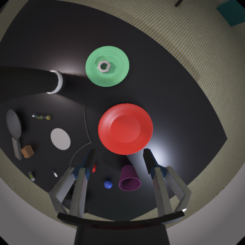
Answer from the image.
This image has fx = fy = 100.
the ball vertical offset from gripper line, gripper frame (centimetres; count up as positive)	-33
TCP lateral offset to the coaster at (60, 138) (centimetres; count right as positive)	-25
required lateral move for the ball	left
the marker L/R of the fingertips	left
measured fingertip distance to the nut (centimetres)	29
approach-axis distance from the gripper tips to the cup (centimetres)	16
